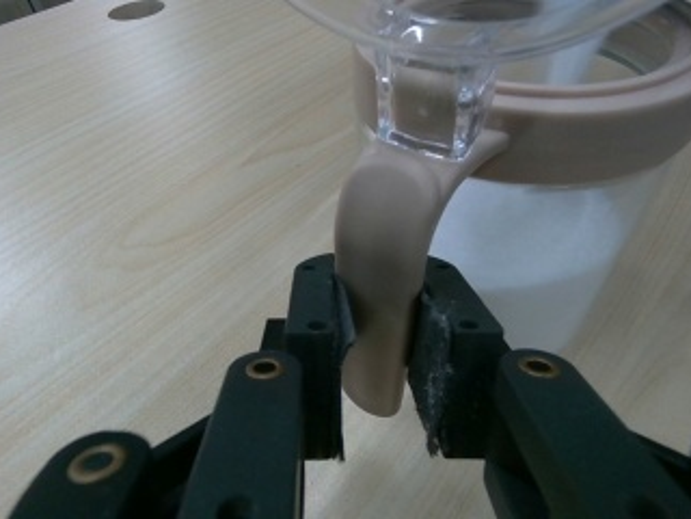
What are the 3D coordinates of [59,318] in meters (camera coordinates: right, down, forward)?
(-0.106, 0.022, 0.170)

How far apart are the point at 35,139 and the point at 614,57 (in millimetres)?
280

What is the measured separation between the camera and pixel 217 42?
0.341 meters

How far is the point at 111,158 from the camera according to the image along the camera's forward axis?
0.241 metres

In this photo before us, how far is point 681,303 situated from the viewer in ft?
0.541

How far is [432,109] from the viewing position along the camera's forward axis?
0.063 m

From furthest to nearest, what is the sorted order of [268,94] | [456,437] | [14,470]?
[268,94] > [14,470] > [456,437]

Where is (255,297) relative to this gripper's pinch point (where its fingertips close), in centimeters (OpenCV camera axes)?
(-4.0, 0.6, 6.0)

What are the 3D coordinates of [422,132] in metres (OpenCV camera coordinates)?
(0.011, -0.018, 0.066)

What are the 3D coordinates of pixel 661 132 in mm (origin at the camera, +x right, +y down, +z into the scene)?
(58, -23, 87)

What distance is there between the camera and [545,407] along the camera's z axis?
0.061 m

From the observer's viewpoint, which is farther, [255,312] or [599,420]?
[255,312]

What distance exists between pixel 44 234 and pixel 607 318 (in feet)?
0.749

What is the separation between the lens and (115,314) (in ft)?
0.559

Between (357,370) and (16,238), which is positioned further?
(16,238)

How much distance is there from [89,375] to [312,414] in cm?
11.2

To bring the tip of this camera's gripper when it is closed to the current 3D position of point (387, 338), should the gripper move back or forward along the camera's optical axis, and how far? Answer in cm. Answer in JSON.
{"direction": "back", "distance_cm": 3.1}

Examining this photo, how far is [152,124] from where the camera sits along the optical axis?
0.263 metres

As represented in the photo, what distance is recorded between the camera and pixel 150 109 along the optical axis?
27.6 cm

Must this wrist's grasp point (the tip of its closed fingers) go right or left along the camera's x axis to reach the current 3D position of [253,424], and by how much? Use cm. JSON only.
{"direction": "left", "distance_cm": 1.8}

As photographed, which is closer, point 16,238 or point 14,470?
point 14,470

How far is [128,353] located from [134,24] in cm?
32.1

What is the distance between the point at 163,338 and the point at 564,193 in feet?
0.445

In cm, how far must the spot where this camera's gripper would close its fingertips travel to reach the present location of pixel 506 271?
3.1

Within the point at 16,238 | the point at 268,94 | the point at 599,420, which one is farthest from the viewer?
the point at 268,94

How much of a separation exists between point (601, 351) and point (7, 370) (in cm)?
19.8

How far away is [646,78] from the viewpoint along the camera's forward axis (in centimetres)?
8.4
